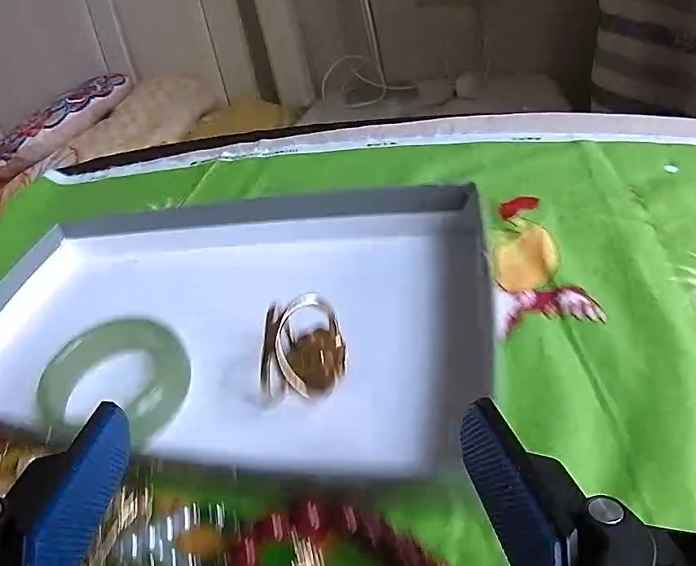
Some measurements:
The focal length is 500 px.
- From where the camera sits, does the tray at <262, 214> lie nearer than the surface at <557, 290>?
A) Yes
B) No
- B
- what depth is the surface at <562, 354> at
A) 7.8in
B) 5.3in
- A
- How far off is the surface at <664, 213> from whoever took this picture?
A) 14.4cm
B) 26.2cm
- B
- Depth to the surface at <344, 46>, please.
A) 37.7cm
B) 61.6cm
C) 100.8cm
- C
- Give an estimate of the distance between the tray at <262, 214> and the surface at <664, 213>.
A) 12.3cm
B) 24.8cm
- B
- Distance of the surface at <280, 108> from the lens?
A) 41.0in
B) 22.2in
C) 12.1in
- A
